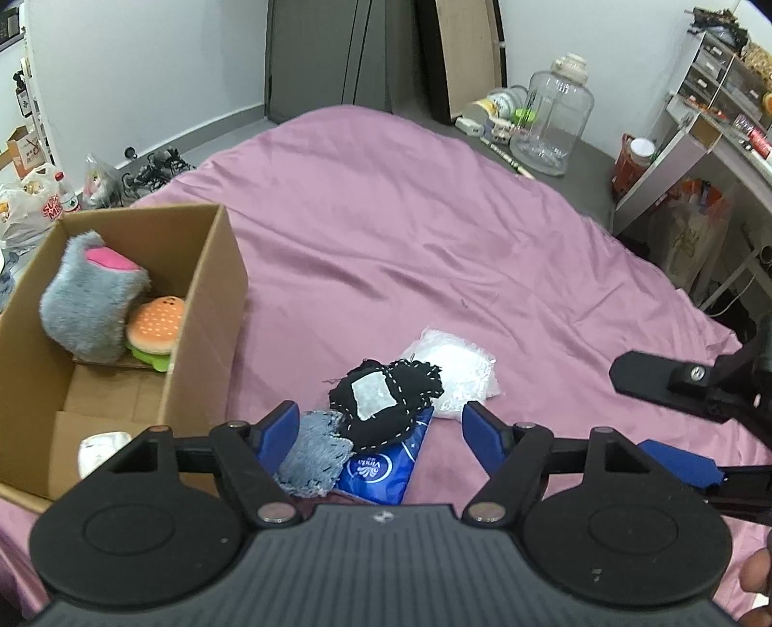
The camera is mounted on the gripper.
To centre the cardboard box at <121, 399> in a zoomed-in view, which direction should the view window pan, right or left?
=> left
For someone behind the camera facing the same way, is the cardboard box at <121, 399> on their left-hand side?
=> yes
